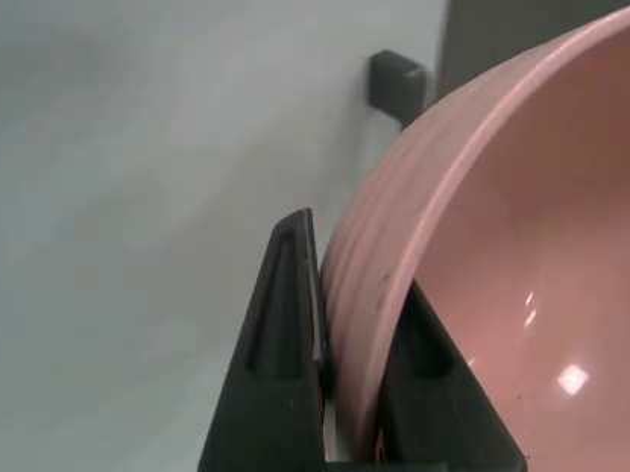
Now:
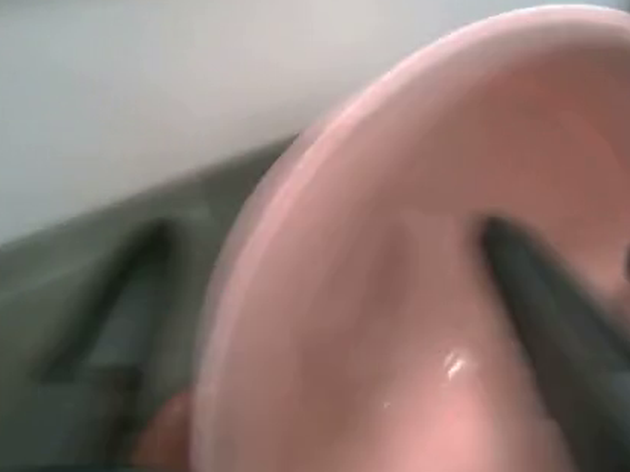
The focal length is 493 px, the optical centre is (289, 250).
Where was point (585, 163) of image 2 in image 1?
out of view
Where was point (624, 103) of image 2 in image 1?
out of view
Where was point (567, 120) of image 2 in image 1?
out of view
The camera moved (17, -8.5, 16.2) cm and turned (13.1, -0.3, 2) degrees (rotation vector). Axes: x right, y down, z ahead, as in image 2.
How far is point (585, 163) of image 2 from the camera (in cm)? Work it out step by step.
Match in image 1: out of view, so can't triangulate
Depth by eye ≈ 16.0 cm
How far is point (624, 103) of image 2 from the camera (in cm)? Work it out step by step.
Match in image 1: out of view, so can't triangulate
Depth by eye ≈ 13.7 cm
